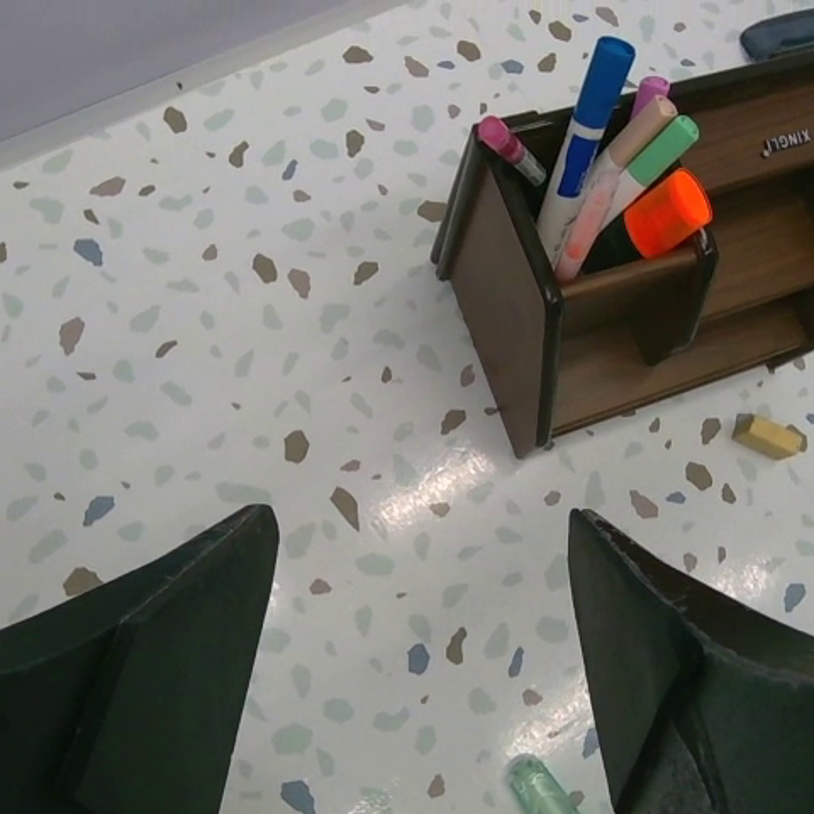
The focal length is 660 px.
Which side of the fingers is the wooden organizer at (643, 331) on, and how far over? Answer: Close to 10.9 cm to the right.
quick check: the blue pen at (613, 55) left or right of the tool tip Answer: I'm going with right.
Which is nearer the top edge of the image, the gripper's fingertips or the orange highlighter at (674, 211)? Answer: The orange highlighter at (674, 211) is closer to the top edge than the gripper's fingertips.
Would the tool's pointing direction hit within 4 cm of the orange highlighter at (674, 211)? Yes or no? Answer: no
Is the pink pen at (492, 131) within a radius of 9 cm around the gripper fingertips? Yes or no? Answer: no
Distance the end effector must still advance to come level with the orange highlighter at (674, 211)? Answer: Approx. 16.5 cm.
